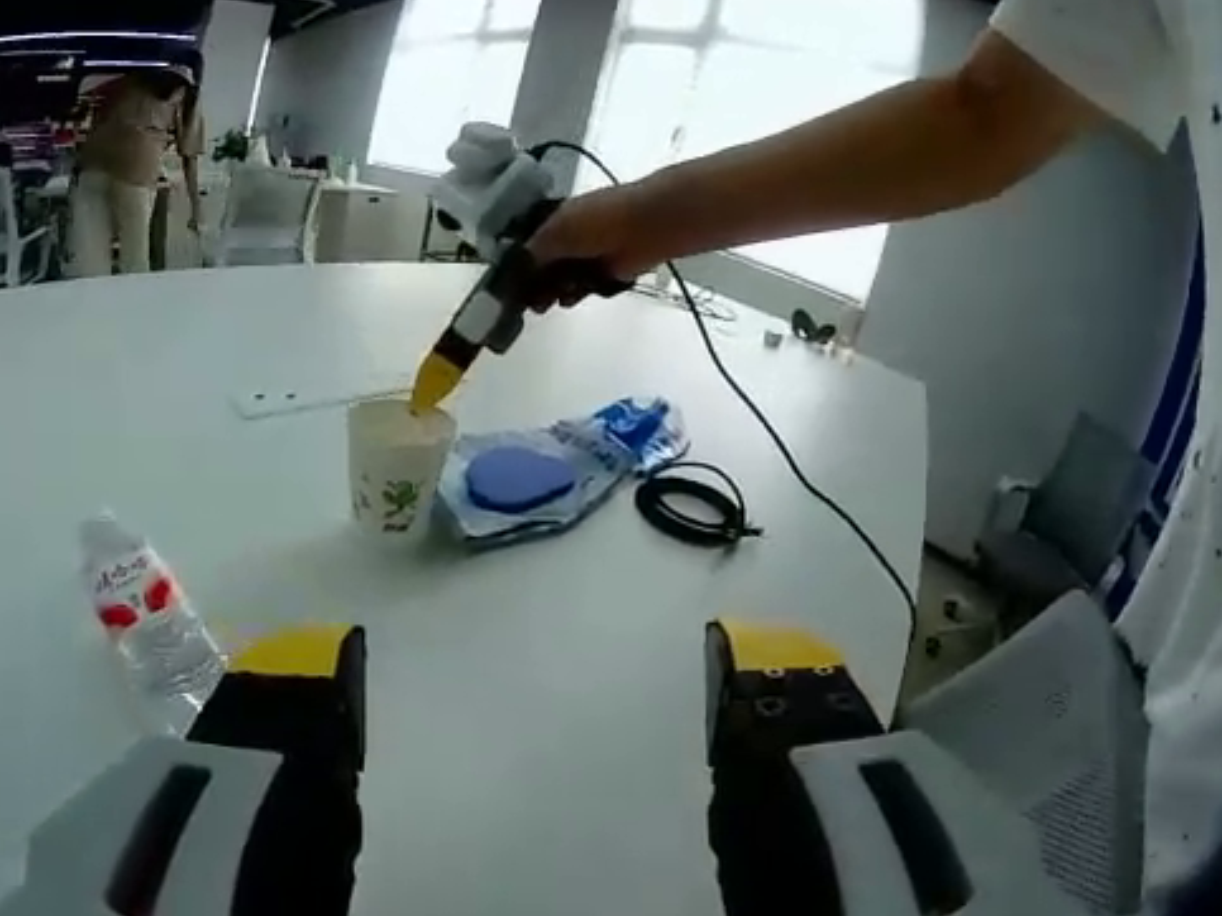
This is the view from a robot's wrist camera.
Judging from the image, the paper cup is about 3.4 in long.
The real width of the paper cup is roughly 2.2 in.
